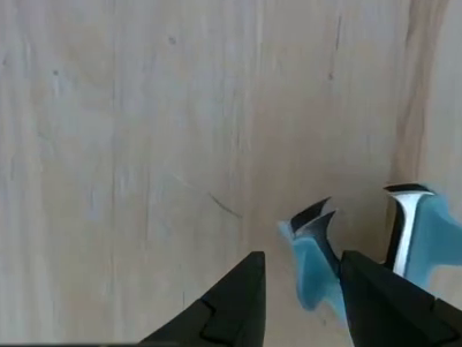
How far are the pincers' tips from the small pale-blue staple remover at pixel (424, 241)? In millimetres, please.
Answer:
45 mm
